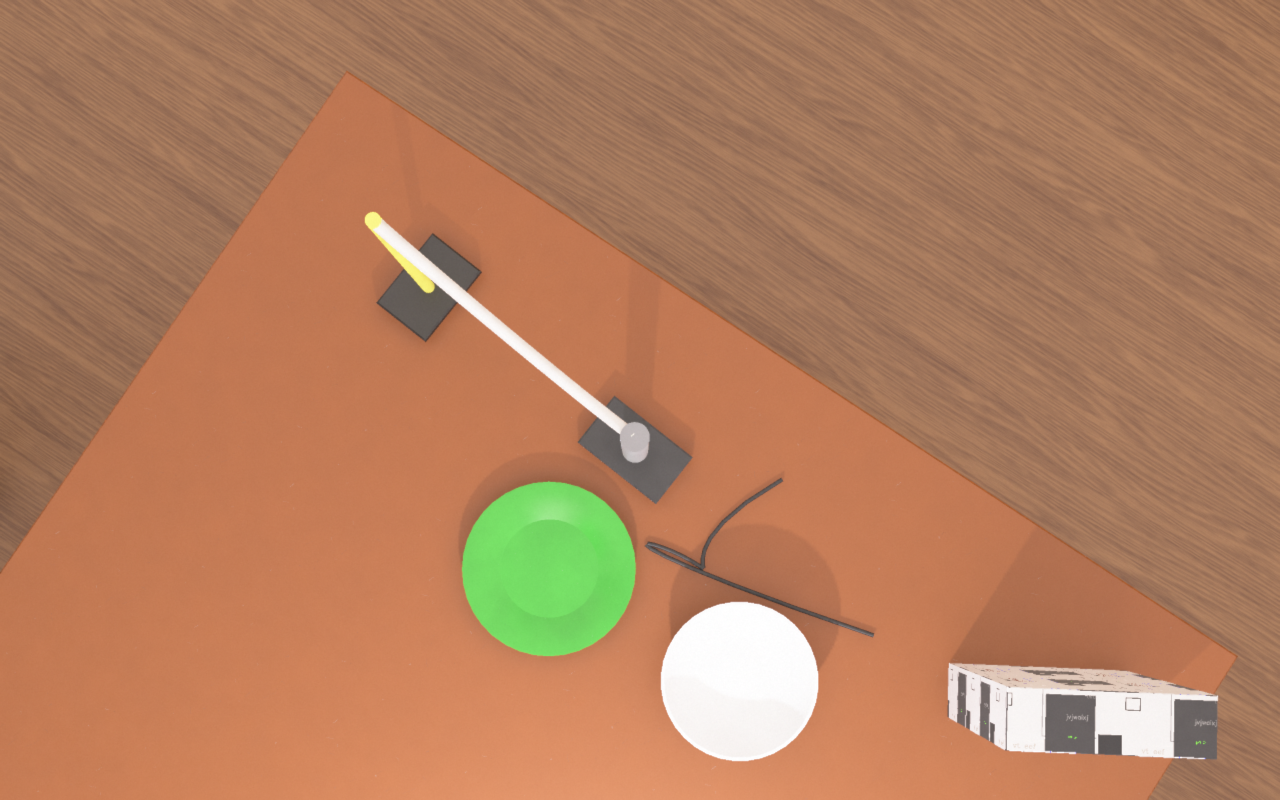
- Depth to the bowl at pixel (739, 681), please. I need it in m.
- Looks like 1.82 meters.
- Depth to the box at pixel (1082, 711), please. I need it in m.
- Looks like 1.53 meters.
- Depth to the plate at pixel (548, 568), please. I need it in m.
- Looks like 1.83 meters.
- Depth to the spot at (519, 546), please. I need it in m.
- Looks like 1.83 meters.
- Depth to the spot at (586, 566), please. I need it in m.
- Looks like 1.83 meters.
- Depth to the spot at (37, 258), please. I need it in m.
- Looks like 2.78 meters.
